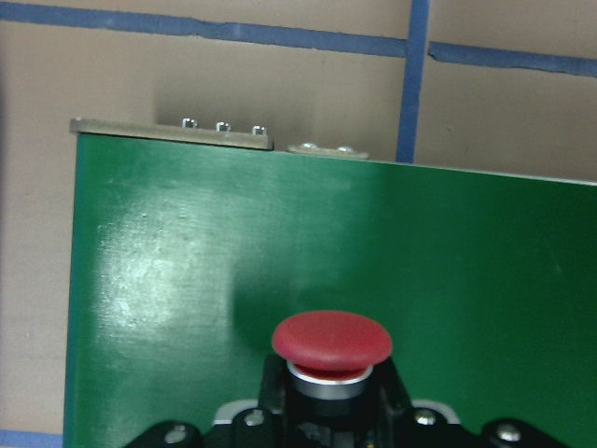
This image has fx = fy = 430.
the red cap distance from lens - 14 centimeters
